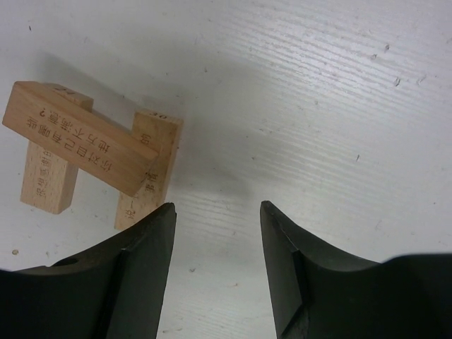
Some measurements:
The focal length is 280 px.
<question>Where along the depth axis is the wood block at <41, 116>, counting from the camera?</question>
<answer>Approximately 135 millimetres.</answer>
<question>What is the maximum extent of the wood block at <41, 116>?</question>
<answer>Approximately 75 millimetres.</answer>
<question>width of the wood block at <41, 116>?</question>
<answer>Approximately 27 millimetres.</answer>
